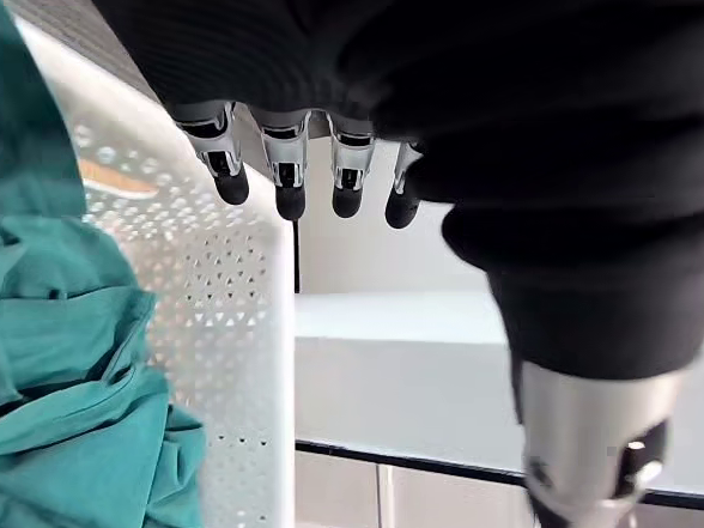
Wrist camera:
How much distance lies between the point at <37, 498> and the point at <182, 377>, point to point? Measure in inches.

Somewhere around 3 in.

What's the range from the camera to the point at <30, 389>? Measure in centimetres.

Its depth is about 18 cm.

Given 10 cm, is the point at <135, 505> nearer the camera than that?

nope

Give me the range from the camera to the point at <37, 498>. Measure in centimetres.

Somewhere near 16 cm.

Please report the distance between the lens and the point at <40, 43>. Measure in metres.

It's 0.10 m away.

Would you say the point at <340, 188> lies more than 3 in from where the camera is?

yep

